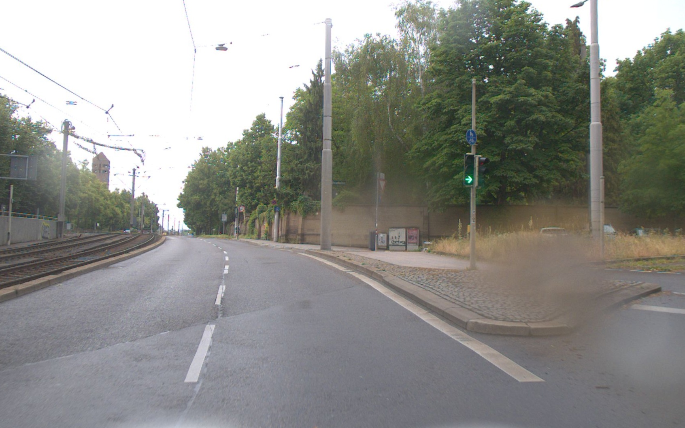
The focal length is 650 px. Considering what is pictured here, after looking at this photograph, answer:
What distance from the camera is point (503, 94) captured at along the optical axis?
36.4 metres

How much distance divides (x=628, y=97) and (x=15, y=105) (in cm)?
6292

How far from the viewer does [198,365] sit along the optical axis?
6.67m

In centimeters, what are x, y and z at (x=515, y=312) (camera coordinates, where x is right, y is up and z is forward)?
(231, -124, 874)

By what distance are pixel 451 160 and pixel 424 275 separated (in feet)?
84.5

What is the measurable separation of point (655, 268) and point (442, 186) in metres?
23.0

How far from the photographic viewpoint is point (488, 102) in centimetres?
4182

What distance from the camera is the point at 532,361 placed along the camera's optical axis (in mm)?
6652

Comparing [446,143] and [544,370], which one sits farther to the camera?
[446,143]

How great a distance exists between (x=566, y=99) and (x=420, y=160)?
9153 mm

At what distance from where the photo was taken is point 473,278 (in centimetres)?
1285

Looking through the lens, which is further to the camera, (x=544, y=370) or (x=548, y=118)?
(x=548, y=118)

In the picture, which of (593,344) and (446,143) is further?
(446,143)

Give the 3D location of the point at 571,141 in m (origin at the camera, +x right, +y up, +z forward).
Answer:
(13.36, 4.07, 38.36)

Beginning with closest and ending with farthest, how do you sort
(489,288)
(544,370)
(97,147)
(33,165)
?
(544,370) → (489,288) → (97,147) → (33,165)

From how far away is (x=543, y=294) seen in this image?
34.8 feet

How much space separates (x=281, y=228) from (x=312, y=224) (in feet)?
18.7

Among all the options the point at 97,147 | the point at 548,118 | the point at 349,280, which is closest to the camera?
the point at 349,280

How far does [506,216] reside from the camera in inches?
1576

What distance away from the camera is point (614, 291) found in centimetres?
1098

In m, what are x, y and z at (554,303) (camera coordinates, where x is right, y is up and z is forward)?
(3.08, -1.24, 9.53)

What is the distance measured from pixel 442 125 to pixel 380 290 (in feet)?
97.1

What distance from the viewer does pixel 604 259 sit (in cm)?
1930
